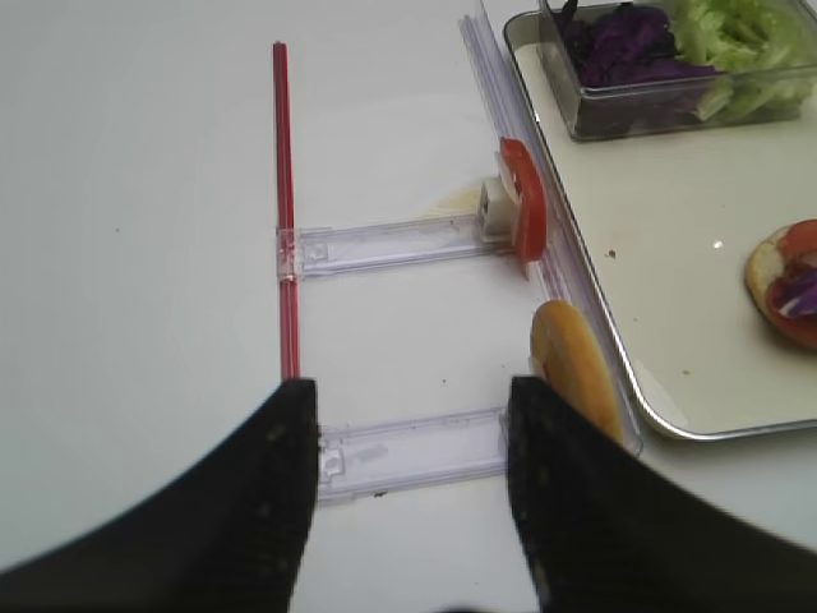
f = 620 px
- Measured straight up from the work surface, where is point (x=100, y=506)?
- ~0.000 meters.
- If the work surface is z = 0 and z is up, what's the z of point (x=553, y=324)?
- ~0.083 meters.
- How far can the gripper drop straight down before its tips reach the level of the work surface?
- ~0.214 meters.
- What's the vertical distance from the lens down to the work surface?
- ~0.330 meters.
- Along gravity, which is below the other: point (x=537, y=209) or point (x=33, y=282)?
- Point (x=33, y=282).
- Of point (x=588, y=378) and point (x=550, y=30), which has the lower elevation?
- Point (x=550, y=30).
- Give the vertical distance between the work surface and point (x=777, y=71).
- ~0.036 meters.
